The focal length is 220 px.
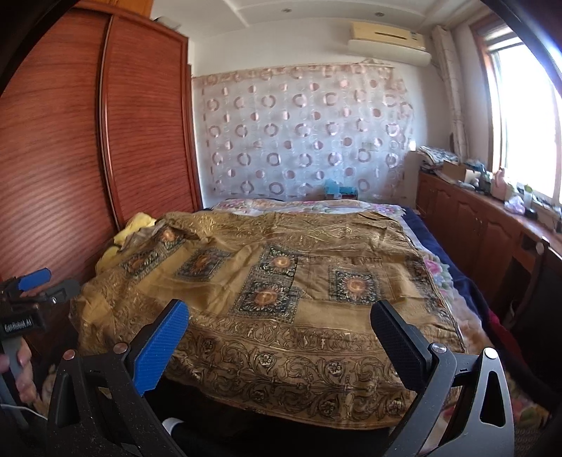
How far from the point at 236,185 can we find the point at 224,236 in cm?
203.4

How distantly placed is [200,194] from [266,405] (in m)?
1.59

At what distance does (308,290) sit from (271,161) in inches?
81.93

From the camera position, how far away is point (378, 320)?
0.09 m

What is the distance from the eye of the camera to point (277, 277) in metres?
0.33

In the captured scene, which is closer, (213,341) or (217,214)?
(213,341)

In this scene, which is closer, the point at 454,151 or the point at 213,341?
the point at 213,341

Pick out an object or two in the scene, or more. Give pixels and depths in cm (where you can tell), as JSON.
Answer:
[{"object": "curtain", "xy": [302, 134], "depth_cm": 199.6}, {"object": "low wooden cabinet", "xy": [491, 229]}, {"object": "golden-brown patterned cloth", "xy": [281, 292], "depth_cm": 29.5}]

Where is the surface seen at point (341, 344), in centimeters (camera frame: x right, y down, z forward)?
(6.5, 11.0, 20.0)

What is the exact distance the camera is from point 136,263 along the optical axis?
345 mm

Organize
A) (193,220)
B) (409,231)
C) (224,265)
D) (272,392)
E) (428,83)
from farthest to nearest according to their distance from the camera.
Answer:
(428,83) > (409,231) > (193,220) > (224,265) > (272,392)

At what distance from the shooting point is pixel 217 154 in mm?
2240

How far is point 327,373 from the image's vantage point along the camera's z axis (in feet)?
0.56

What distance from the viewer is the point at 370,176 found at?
79.45 inches

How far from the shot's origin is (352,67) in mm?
1538

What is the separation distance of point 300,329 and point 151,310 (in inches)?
8.49

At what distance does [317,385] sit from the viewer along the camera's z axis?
0.527 ft

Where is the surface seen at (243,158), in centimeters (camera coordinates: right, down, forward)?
(-39.0, -87.5, 221.6)
